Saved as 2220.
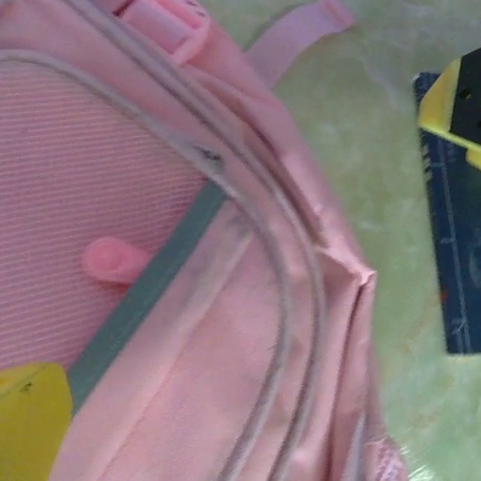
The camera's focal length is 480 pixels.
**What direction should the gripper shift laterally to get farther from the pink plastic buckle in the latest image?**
right

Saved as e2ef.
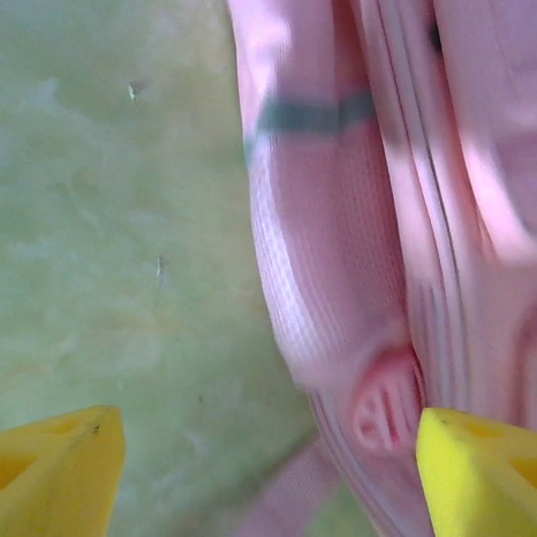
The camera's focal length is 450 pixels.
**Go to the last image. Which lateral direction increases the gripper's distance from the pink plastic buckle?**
left

